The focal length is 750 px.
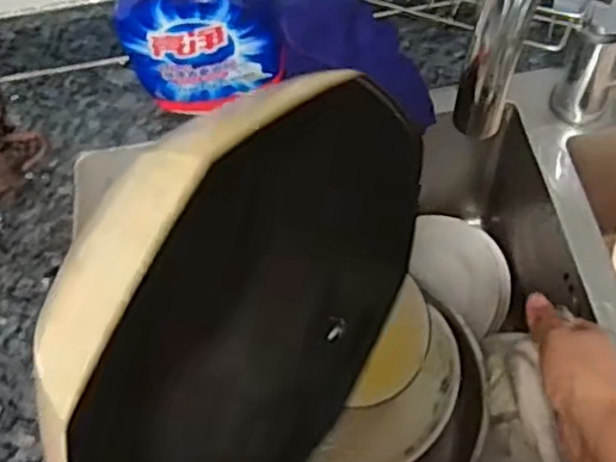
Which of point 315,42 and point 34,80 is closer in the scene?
point 315,42

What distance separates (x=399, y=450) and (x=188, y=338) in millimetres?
263

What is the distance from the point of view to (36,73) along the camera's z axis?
731 millimetres

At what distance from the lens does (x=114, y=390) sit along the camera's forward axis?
52.8cm

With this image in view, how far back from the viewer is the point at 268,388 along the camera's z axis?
1.802 feet

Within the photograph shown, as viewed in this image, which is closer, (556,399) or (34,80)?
(556,399)

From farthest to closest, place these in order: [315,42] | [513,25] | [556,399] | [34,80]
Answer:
[34,80] > [315,42] > [556,399] > [513,25]

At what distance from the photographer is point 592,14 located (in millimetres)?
522

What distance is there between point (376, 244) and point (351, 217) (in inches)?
1.24

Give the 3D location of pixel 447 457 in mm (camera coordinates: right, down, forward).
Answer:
(128, 200, 701)

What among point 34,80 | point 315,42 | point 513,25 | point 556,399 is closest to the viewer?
point 513,25

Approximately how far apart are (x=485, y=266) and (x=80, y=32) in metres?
0.45

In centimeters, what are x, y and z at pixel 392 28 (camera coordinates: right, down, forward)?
(8.0, -19.3, 69.2)

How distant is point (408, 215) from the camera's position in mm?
562

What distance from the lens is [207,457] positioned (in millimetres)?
544

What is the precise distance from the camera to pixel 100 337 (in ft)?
1.14

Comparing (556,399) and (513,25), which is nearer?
(513,25)

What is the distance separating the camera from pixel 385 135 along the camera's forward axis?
510mm

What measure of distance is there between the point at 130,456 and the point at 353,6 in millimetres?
405

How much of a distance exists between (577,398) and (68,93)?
51.6cm

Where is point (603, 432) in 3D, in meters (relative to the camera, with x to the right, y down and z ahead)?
(0.173, 0.116, 0.441)

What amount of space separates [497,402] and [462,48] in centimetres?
33.7

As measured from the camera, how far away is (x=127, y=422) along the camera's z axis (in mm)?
532
